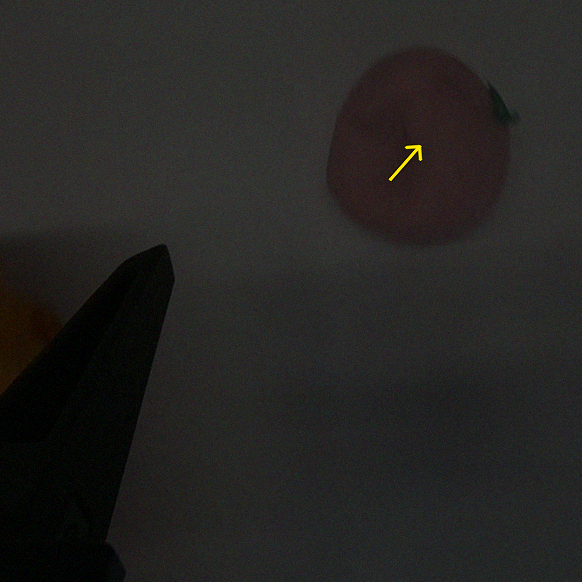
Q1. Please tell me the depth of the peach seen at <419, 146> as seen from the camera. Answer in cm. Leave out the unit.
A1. 24.7

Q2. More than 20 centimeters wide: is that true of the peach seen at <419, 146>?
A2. nope

